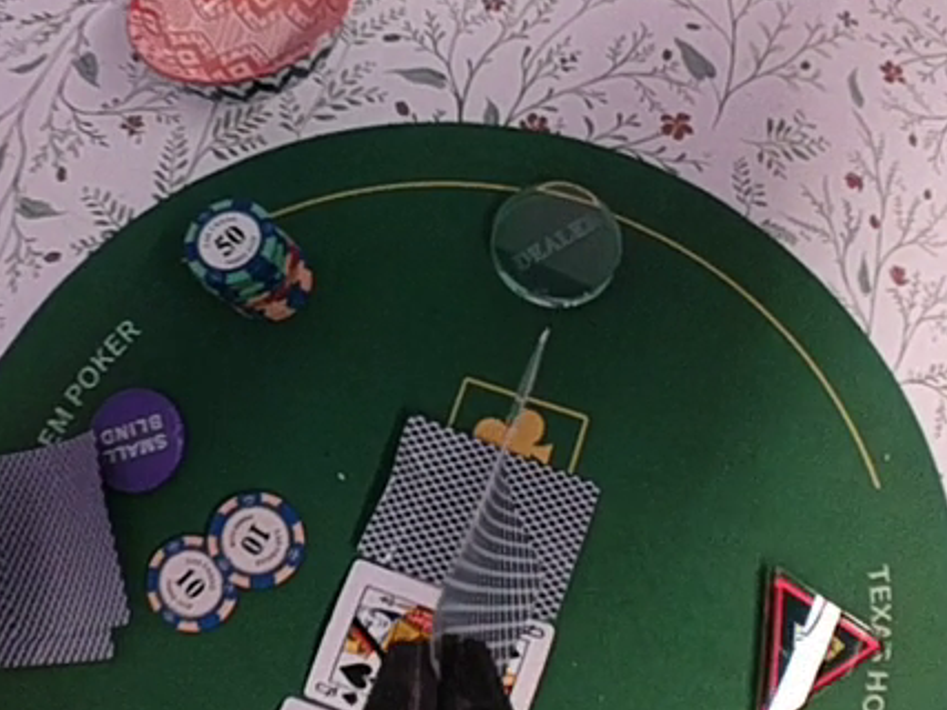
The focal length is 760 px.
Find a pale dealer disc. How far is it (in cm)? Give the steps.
Location: (555, 242)
Endpoints: (491, 246), (622, 246)
Size in pixels = 622 - 491 = 131 px
Actual size ~ 6.0 cm
Depth = focal length * actual size / size in pixels = 760 * 6.0 / 131 = 34.8 cm
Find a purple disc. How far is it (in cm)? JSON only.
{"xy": [140, 435], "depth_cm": 30.8}
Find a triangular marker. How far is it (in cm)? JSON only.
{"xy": [808, 644], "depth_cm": 26.9}
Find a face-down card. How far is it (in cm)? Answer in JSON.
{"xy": [433, 493], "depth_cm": 30.0}
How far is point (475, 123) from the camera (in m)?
0.38
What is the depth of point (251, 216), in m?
0.31
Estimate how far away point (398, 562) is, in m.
0.29
